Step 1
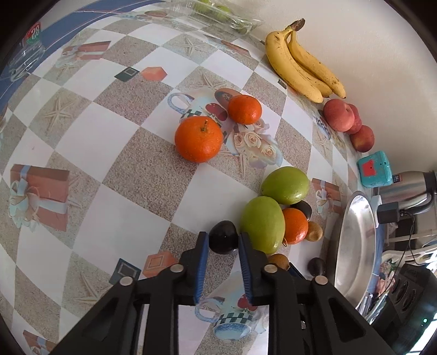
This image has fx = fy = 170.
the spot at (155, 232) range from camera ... 0.122 m
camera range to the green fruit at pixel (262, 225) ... 0.125 m
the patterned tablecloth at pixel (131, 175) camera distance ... 0.122 m
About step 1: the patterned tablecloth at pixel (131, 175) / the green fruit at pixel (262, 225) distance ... 0.112 m
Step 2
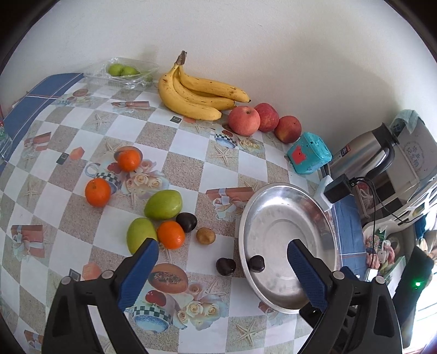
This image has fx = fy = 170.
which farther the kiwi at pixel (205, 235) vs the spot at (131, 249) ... the kiwi at pixel (205, 235)
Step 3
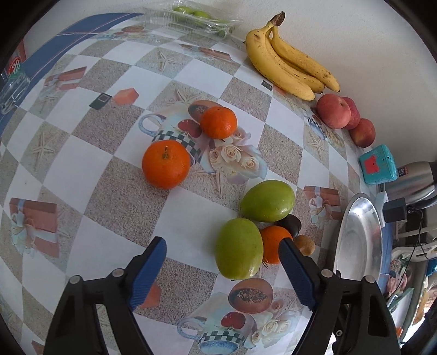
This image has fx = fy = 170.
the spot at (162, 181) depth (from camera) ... 0.121 m
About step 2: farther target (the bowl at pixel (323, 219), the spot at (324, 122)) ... the spot at (324, 122)
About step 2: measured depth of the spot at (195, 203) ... 0.256 m
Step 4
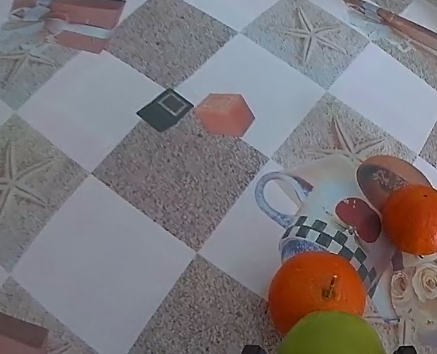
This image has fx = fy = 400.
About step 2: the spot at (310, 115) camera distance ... 0.450 m
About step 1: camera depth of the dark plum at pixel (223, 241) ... 0.125 m
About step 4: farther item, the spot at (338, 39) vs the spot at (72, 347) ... the spot at (338, 39)
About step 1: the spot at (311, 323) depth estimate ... 0.052 m
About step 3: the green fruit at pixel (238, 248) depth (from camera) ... 0.117 m
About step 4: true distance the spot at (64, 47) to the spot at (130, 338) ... 0.176 m
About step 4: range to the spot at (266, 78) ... 0.227 m
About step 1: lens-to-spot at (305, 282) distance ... 0.070 m
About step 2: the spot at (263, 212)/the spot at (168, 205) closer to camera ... the spot at (168, 205)
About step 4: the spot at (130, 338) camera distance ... 0.156 m
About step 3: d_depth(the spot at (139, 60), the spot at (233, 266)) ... 0.045 m
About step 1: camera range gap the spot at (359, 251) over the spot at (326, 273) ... 0.073 m
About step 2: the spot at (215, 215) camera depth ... 0.258 m
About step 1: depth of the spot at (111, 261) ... 0.102 m
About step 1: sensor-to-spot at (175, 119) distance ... 0.148 m
